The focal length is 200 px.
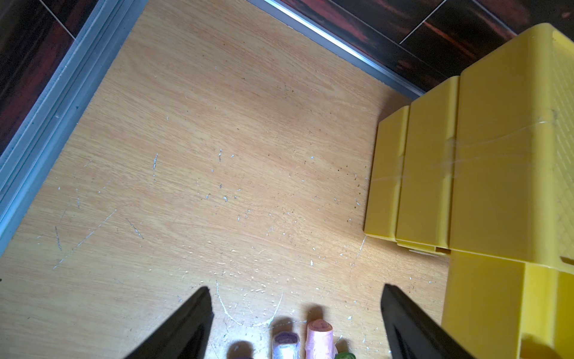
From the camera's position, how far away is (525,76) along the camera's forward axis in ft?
0.61

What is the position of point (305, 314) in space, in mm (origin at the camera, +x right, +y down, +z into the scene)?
(17, 193, 312)

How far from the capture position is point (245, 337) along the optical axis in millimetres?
284

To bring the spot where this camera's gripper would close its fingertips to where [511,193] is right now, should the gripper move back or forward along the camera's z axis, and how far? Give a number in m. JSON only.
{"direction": "forward", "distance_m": 0.077}

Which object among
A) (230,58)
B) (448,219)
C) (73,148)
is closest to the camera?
(448,219)

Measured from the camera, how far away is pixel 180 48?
30.9 cm

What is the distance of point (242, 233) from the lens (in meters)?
0.30

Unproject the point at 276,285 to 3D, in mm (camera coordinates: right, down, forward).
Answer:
(-26, 147, 305)

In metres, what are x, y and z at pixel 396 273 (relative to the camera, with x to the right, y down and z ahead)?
(0.188, 0.158, 0.369)

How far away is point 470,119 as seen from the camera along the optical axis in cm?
22.4

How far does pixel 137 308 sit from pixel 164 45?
346 mm

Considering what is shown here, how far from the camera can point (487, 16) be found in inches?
11.22

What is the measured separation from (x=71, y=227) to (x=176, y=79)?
0.22 metres

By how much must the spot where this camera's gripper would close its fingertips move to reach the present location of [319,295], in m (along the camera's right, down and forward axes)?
(0.041, 0.120, 0.227)

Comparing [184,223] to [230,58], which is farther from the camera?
[230,58]

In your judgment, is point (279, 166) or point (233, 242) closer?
point (233, 242)

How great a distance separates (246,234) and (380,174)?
23.8 cm

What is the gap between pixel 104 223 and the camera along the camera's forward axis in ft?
0.83

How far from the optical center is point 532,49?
18.7 centimetres

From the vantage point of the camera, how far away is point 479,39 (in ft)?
1.04

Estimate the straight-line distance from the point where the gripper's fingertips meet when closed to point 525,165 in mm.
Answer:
217

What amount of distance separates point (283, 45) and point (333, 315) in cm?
44.1

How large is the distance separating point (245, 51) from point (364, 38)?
226mm

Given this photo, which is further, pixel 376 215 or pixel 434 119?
pixel 376 215

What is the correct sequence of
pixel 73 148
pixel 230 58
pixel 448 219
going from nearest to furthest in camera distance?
pixel 448 219, pixel 73 148, pixel 230 58

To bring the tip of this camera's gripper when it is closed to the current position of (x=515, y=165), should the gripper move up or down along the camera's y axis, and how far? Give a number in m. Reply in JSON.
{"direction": "up", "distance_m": 0.064}

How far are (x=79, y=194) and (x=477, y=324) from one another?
1.457ft
